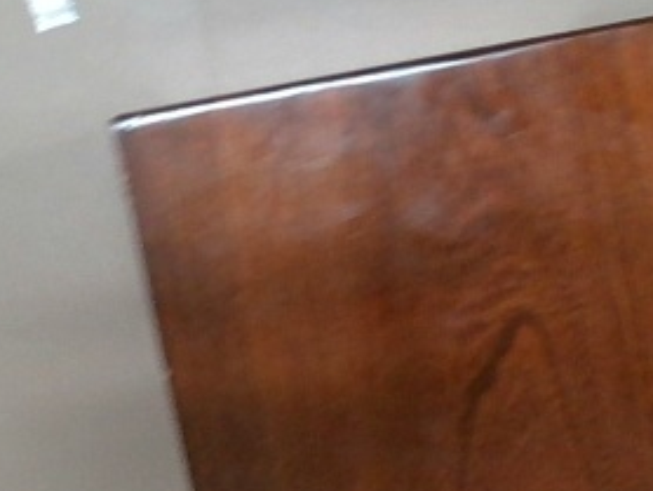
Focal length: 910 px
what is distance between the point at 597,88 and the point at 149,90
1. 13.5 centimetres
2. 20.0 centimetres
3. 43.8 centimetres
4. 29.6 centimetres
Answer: 4
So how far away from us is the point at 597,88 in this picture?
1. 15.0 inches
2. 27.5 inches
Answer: 1
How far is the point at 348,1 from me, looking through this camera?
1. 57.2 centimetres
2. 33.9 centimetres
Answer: 1
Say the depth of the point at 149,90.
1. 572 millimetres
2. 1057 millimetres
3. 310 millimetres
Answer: 1
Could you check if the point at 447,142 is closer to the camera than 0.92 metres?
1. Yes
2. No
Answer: 1
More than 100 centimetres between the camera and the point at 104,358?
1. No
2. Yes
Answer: 1
